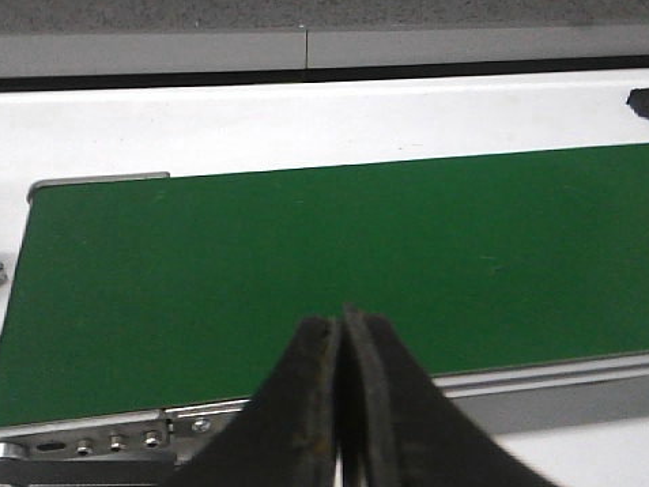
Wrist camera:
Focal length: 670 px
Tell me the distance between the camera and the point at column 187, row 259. 14 inches
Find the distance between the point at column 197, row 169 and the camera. 20 inches
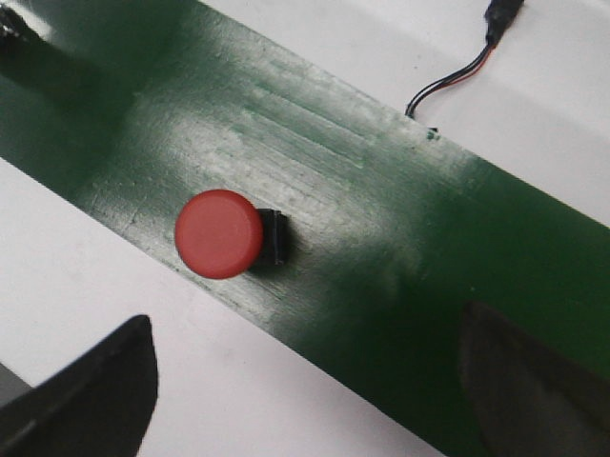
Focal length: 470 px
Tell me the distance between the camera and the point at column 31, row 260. 13 inches
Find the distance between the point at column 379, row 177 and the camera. 10 inches
